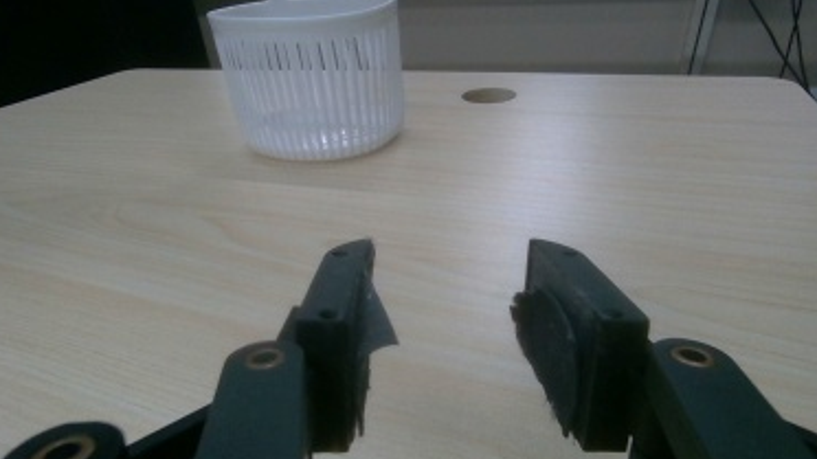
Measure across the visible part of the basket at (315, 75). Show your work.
Real size ≈ 11.9 cm
Opposite edges: (225, 77), (400, 64)
Size in pixels = √((400 − 225)² + (77 − 64)²) = 175 px
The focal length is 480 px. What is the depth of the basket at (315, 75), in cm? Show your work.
Depth = focal length × real size / size in pixels = 480 × 11.9 / 175 = 32.6 cm
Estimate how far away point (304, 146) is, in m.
0.331
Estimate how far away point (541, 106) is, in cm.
40.6
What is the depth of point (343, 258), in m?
0.094
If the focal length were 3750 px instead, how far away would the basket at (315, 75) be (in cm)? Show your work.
Depth = focal length × real size / size in pixels = 3750 × 11.9 / 175 = 255.0 cm
